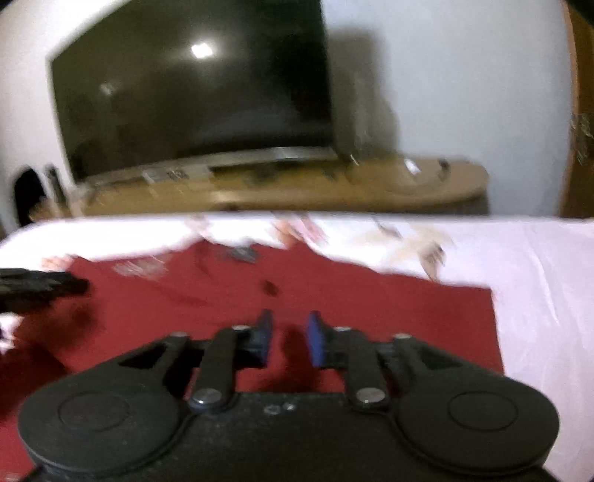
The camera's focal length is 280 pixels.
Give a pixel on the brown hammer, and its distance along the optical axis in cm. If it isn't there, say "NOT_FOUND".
NOT_FOUND

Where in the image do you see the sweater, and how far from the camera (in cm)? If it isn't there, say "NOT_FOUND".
<390, 315>, 17.9 centimeters

